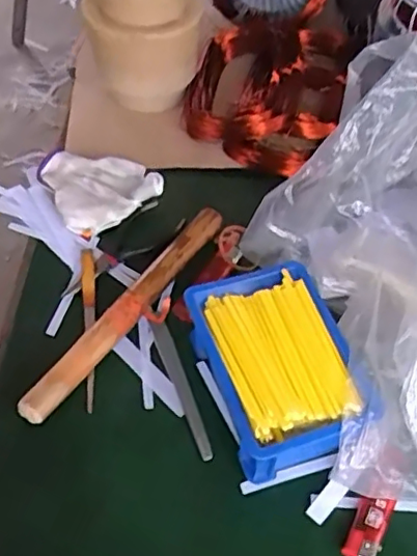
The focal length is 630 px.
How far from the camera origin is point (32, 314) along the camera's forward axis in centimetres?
52.2

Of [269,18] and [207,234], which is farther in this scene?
[269,18]

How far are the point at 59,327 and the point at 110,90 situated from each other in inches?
11.78

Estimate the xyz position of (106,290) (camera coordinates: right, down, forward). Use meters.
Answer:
(-0.087, 0.012, 0.539)

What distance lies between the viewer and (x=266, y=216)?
52.6 cm

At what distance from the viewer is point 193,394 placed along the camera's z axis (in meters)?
0.476

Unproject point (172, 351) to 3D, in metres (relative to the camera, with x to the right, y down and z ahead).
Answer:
(-0.029, 0.059, 0.499)

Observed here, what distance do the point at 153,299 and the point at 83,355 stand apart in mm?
80

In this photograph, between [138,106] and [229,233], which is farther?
[138,106]

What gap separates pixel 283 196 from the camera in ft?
1.679

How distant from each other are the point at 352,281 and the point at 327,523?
0.204 m

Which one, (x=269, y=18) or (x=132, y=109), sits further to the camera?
(x=269, y=18)

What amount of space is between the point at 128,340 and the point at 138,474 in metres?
0.114

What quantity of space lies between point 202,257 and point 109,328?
11.8cm

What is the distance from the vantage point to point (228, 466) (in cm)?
43.7

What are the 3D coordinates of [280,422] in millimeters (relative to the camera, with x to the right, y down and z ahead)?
(47, 95, 405)

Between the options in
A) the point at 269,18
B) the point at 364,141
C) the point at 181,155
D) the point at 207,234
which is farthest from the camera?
the point at 269,18

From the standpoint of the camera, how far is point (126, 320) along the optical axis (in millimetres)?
496

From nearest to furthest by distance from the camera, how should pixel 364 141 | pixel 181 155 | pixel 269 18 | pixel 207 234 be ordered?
pixel 364 141 < pixel 207 234 < pixel 181 155 < pixel 269 18

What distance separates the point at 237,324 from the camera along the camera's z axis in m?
0.460

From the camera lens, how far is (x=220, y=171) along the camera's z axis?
659mm

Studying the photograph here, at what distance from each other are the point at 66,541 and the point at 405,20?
53.8 cm

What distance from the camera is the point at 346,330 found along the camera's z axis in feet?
1.529
